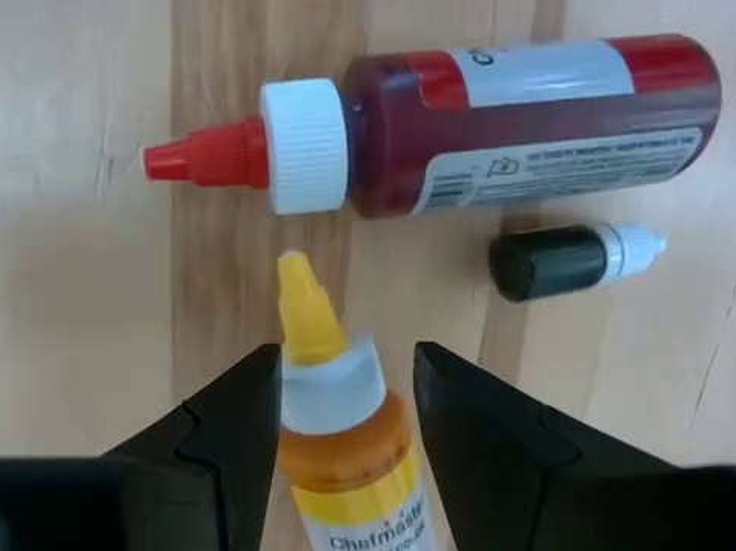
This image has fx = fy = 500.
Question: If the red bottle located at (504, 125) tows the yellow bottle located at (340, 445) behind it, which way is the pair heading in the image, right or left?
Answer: Right

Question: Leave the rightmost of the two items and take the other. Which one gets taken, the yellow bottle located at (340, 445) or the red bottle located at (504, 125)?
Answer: The yellow bottle

